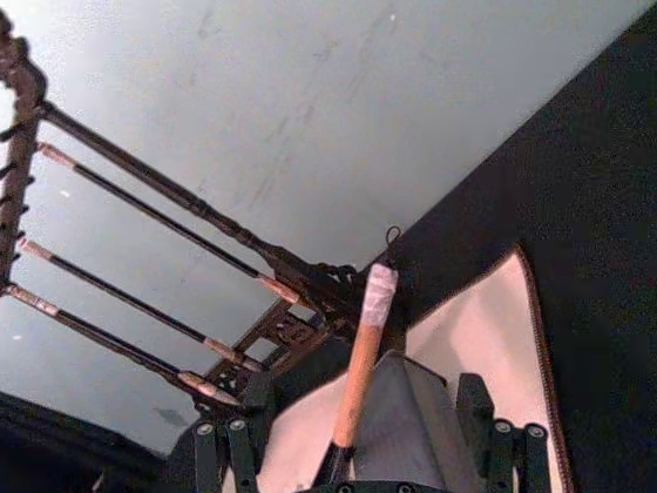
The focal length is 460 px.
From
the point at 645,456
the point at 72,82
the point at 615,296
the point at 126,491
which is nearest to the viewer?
the point at 645,456

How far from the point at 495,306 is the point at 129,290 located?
0.58 meters

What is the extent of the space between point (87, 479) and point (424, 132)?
1073 millimetres

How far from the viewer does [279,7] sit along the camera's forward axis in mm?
400

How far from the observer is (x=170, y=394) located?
0.92 meters

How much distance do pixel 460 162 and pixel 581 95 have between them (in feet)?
0.44

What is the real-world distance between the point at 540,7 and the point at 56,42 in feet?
1.48

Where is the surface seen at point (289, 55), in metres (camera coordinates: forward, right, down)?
(0.427, -0.036, -0.177)

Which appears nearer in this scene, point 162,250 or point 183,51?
point 183,51

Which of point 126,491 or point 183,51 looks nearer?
point 183,51

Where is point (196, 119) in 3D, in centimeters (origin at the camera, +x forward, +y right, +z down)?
(49.1, -13.9, -13.5)

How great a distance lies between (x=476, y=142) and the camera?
45.1 cm

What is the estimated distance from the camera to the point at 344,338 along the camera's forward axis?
1.225 ft

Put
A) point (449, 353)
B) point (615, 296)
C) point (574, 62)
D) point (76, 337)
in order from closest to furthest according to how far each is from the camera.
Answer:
point (615, 296), point (449, 353), point (574, 62), point (76, 337)

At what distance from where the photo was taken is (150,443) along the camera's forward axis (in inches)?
43.22

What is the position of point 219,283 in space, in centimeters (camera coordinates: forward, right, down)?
(66.6, -15.4, 5.3)

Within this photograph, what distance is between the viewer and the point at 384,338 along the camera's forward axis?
387 millimetres

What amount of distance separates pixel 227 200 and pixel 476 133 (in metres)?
0.29

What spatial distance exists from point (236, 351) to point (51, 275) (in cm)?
43.5

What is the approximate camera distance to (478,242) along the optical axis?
0.38 metres

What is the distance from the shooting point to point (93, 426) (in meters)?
1.07

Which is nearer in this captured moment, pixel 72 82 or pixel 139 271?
pixel 72 82

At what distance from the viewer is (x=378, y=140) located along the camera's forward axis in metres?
0.47
